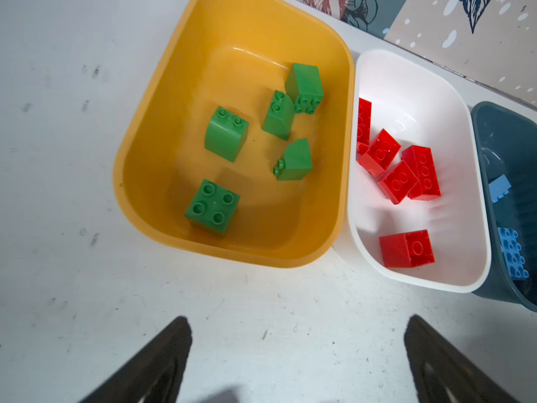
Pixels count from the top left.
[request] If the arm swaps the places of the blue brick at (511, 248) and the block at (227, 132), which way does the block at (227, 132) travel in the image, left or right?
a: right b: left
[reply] a
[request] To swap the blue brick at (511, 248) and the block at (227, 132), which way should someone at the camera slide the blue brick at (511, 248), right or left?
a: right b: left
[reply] b
